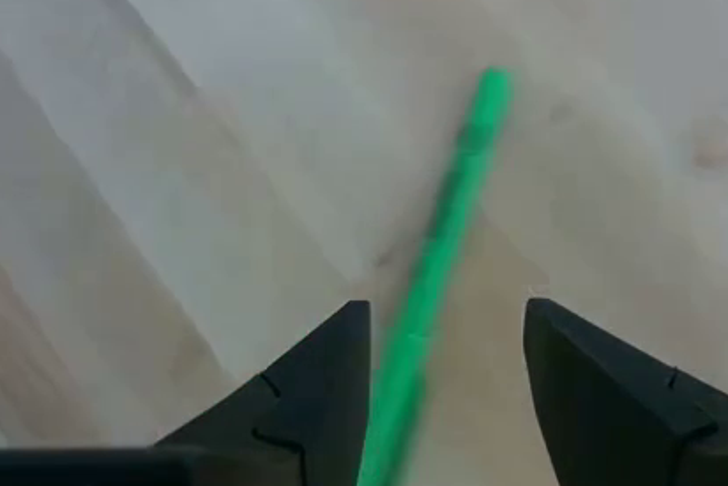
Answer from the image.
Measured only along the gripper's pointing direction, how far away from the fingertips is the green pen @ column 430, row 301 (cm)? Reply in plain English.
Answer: The green pen @ column 430, row 301 lies ahead of the gripper tips, along the gripper axis, by 4.6 centimeters.
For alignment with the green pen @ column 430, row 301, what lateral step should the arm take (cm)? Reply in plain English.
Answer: Lining my fingers up with the green pen @ column 430, row 301 takes a sideways move of 0.5 centimeters to the left.
